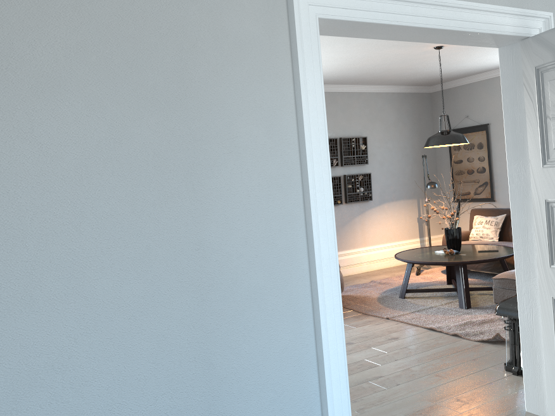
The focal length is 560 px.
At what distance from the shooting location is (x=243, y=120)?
2.09 metres

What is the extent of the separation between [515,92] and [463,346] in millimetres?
2235

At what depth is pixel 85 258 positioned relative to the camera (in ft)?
5.91

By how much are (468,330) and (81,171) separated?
396cm

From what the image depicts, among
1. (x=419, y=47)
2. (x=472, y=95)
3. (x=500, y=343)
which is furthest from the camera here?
(x=472, y=95)

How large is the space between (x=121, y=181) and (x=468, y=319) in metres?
4.19

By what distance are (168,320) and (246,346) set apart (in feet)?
1.06

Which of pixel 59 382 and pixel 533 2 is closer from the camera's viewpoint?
pixel 59 382

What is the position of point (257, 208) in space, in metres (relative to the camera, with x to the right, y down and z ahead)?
(-0.07, 0.00, 2.11)

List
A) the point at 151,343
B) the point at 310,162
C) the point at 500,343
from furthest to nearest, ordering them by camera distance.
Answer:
the point at 500,343
the point at 310,162
the point at 151,343

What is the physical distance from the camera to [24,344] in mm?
1713

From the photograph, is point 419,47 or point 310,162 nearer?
point 310,162

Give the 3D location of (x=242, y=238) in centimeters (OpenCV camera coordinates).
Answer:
(-13, 11, 208)

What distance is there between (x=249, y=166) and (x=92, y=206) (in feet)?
1.93

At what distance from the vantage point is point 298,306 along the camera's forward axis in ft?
7.23

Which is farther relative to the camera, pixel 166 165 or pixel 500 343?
pixel 500 343

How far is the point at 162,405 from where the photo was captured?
1.93m

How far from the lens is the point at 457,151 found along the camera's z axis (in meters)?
8.59

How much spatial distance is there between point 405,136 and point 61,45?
7469 mm

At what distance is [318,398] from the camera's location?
225 centimetres

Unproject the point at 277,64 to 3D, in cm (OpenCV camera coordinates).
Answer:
(0, -55, 216)

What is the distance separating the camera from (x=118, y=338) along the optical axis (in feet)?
6.09

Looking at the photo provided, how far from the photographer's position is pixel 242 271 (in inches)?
82.0
